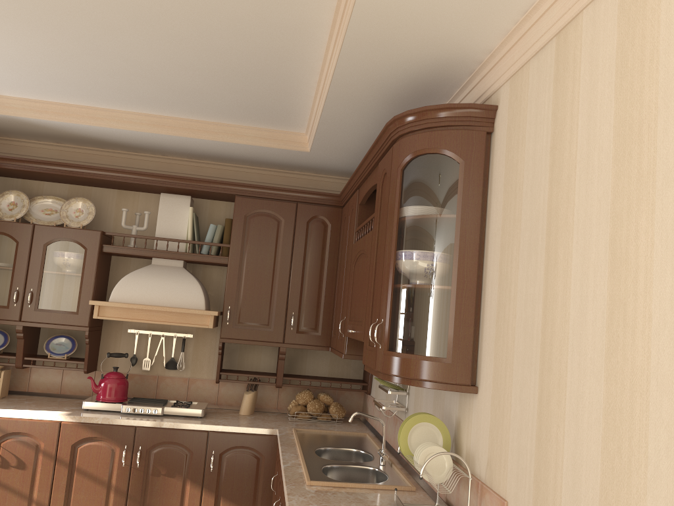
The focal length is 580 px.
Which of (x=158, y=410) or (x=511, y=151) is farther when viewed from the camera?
(x=158, y=410)

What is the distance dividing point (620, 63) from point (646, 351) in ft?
2.18

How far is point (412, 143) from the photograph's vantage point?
222 cm

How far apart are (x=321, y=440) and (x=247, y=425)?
51cm

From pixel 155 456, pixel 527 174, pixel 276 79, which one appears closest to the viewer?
pixel 527 174

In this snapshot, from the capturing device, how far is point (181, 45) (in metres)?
2.50

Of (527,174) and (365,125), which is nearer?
(527,174)

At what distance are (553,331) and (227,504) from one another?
246 cm

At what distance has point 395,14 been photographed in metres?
1.90

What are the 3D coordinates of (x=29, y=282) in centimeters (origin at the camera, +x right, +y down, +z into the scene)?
(-188, 18, 357)

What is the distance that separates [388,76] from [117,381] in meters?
2.39

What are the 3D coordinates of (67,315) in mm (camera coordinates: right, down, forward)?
(-1651, 381, 3576)

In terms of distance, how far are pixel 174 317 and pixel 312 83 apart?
5.49 ft

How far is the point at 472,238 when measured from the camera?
207 centimetres

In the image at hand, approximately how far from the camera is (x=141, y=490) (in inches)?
128

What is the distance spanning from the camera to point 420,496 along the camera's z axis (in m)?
2.32

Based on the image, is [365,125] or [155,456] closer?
[365,125]

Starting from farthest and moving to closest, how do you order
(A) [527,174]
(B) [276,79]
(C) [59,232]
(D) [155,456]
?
(C) [59,232], (D) [155,456], (B) [276,79], (A) [527,174]

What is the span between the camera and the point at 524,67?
1897mm

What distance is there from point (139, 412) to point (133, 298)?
683mm

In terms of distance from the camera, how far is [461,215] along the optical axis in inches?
81.9

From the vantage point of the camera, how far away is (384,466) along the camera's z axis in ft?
8.91

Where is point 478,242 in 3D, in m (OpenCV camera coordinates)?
(0.50, -0.04, 2.07)
